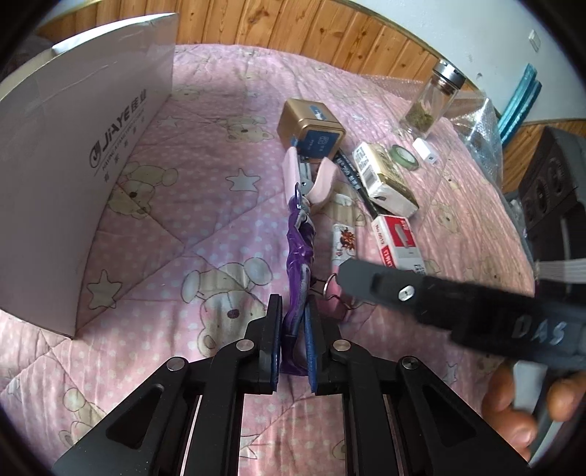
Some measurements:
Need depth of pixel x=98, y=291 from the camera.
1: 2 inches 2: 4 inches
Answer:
2
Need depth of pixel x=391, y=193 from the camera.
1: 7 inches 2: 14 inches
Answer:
1
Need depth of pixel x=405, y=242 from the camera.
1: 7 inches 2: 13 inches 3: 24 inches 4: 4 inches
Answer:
1
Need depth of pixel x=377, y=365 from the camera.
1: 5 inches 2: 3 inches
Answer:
2
